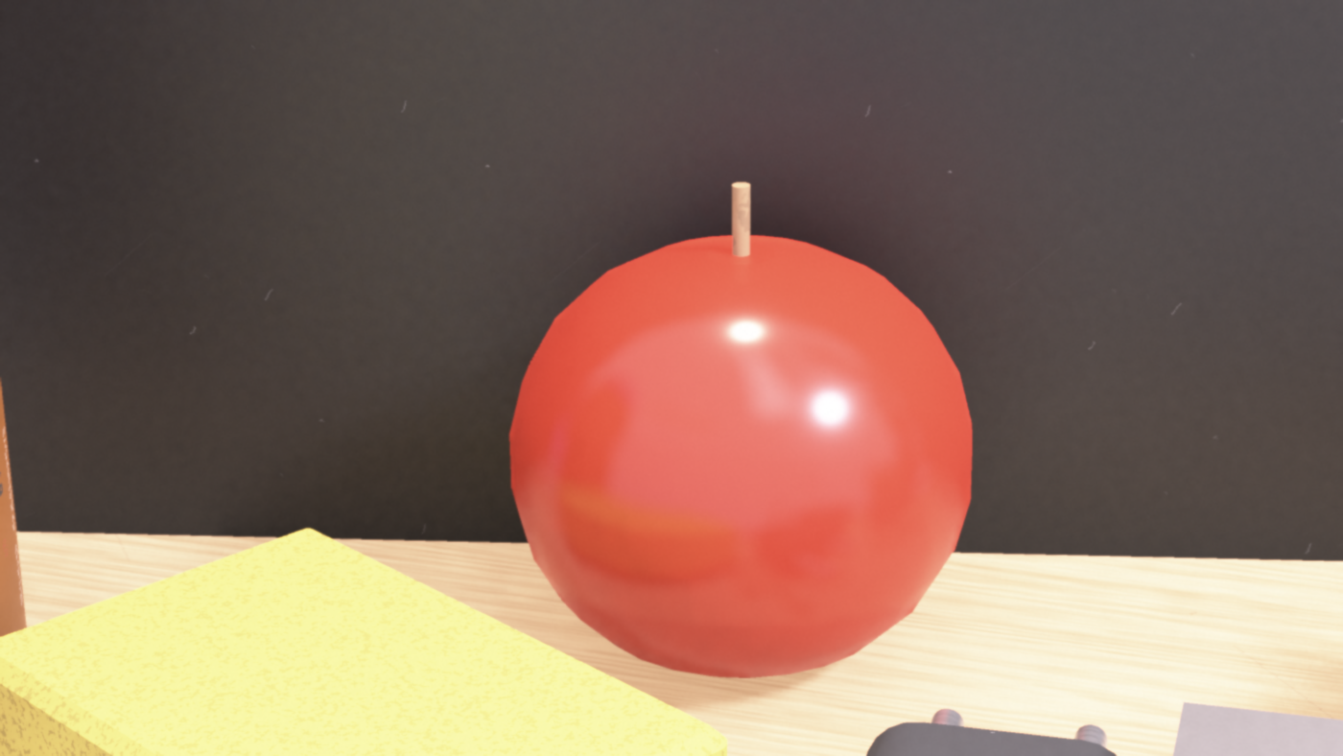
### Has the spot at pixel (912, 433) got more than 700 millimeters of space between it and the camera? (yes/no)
No

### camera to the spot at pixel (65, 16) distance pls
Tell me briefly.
414 millimeters from the camera.

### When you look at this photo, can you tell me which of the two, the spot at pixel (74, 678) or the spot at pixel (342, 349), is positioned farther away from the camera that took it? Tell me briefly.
I think the spot at pixel (342, 349).

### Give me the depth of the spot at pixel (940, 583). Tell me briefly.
Estimated at 424 millimeters.

